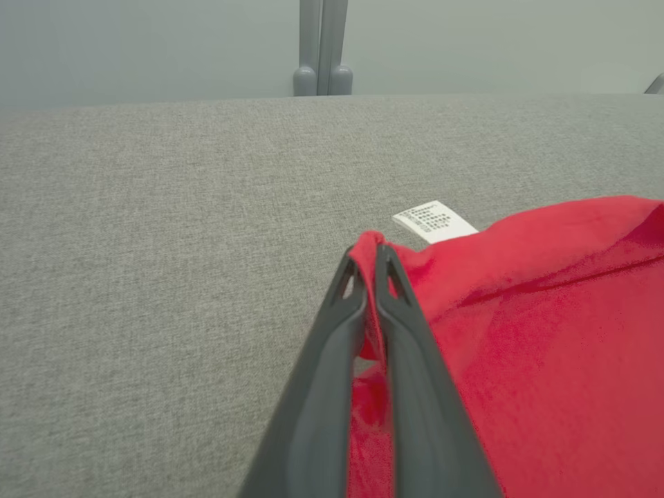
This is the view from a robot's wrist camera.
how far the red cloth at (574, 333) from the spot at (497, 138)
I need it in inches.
6.9 inches
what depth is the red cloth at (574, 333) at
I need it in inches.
6.5 inches
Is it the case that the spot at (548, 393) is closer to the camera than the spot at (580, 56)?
yep
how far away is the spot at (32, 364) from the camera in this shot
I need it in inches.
5.7 inches
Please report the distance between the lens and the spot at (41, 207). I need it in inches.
7.6 inches
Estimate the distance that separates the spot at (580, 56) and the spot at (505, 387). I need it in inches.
35.3 inches
